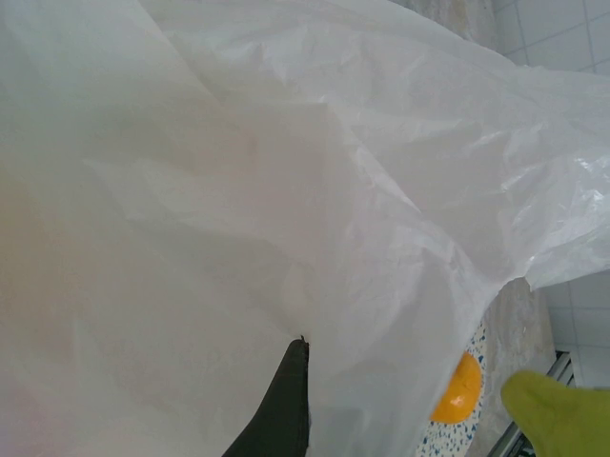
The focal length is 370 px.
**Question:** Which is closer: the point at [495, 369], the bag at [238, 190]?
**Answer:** The bag at [238, 190]

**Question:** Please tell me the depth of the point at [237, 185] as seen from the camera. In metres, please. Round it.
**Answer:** ~0.25 m

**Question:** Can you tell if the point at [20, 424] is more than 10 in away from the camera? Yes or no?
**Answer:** No

